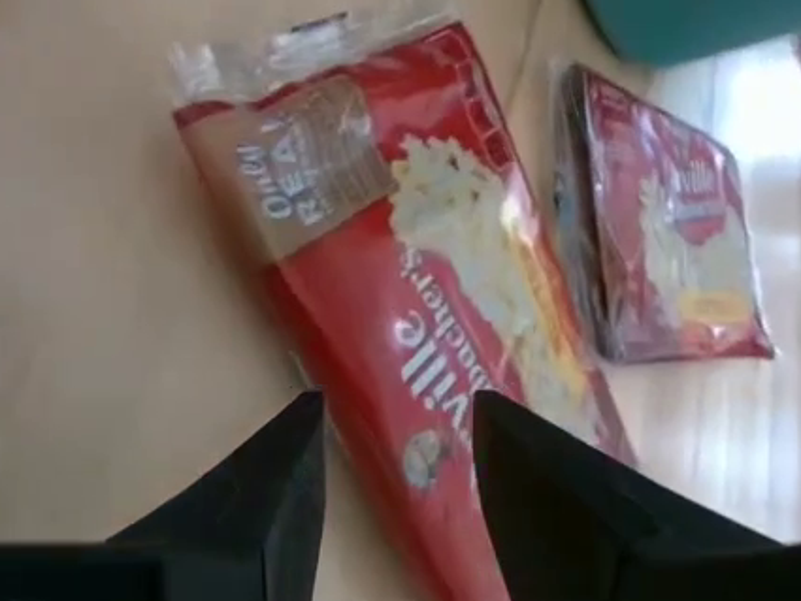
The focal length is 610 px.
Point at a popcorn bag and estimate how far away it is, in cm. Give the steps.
Location: (656, 249)
Endpoints: (625, 91), (679, 359)
Apparent size = sqrt((679 - 625)^2 + (359 - 91)^2) = 273 px
True size: about 10.2 cm
Depth = focal length * true size / apparent size = 610 * 10.2 / 273 = 22.8 cm
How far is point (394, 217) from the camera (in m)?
0.135
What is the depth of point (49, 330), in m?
0.102
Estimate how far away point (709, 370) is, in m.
0.280
